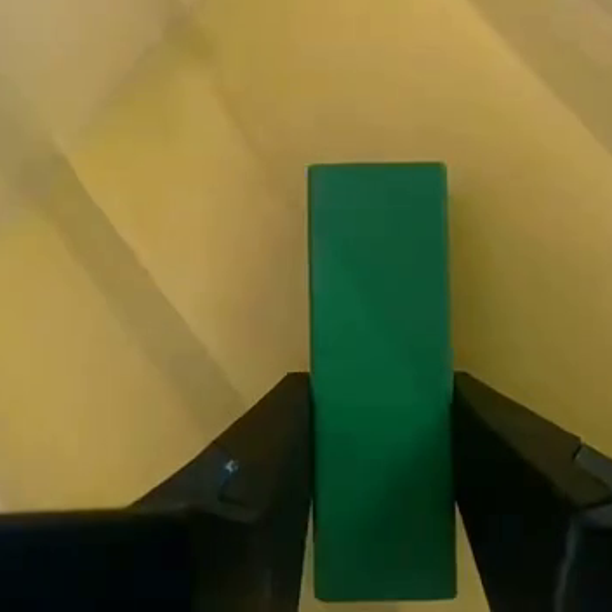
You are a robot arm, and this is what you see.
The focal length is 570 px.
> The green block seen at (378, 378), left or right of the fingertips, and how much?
4 millimetres to the left
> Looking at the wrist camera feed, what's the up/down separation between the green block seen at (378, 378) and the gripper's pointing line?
10 millimetres up
